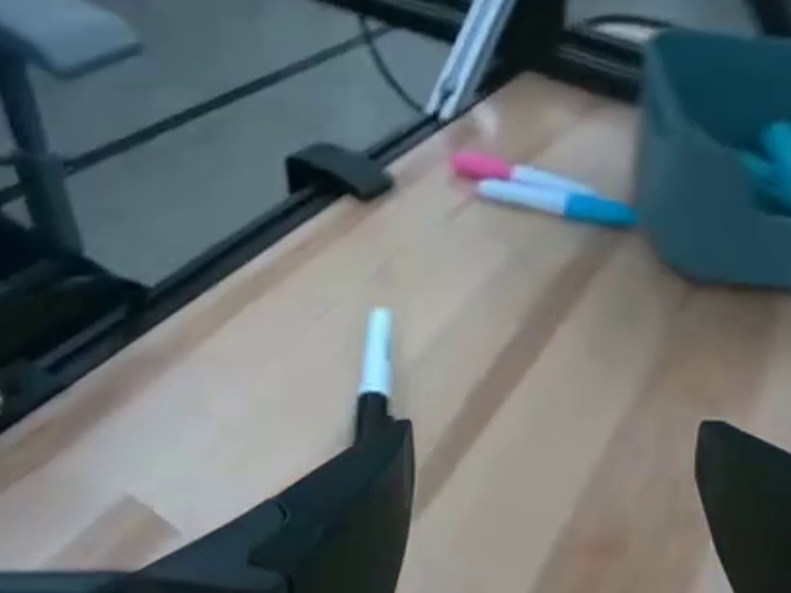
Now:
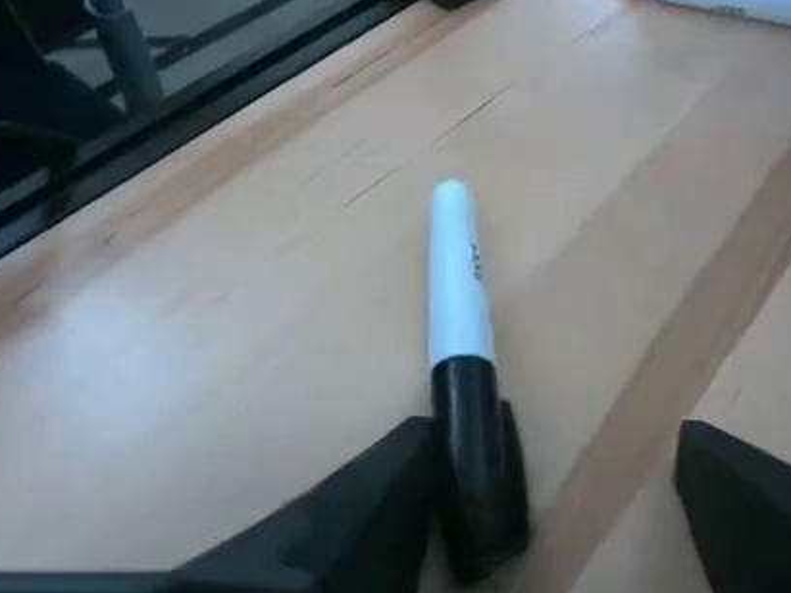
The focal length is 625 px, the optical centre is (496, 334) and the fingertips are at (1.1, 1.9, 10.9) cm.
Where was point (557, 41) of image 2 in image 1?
[428, 221]
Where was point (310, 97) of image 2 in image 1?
[289, 255]
